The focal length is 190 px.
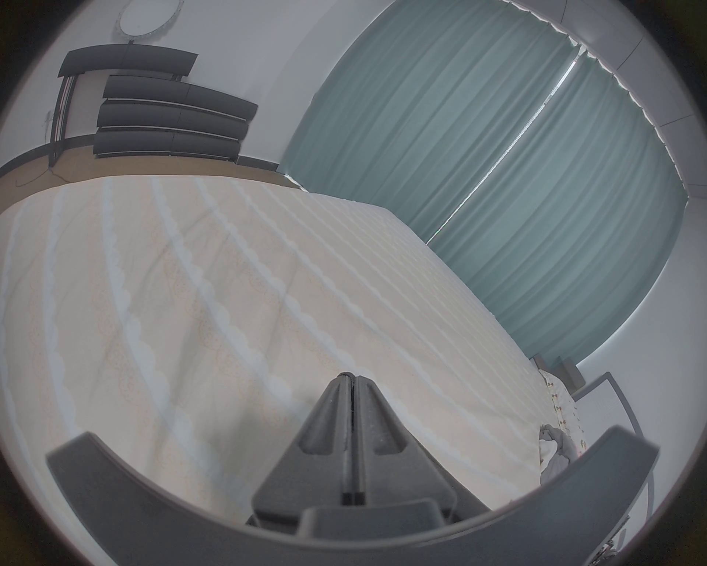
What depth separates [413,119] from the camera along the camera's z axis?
109.0 cm

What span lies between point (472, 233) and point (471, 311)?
2.430ft

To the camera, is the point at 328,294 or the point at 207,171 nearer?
the point at 328,294

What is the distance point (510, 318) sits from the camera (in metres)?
1.150

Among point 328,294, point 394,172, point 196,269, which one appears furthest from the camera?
point 394,172

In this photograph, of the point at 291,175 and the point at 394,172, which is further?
the point at 291,175

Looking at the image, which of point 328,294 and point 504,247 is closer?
point 328,294

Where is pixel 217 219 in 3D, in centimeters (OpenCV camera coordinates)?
(-19.1, -9.0, 22.6)

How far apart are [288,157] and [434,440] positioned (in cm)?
224.3

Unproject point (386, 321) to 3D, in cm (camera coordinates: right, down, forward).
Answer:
(5.2, 6.0, 29.0)

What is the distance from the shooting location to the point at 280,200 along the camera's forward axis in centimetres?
37.7

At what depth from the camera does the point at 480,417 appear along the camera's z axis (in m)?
0.247

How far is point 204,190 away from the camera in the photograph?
0.800 feet

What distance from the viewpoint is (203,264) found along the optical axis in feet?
0.561

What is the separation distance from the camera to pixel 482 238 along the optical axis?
3.658 ft

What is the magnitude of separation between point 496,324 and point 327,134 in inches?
76.07

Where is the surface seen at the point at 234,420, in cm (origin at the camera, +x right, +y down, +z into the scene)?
(-8.3, 9.6, 10.2)

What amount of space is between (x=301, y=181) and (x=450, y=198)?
1.395 meters

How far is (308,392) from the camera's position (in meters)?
0.150

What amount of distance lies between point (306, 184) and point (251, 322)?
1.895 m

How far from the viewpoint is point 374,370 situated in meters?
0.208

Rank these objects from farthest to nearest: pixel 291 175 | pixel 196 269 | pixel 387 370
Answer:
pixel 291 175
pixel 387 370
pixel 196 269

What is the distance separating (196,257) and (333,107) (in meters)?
1.913
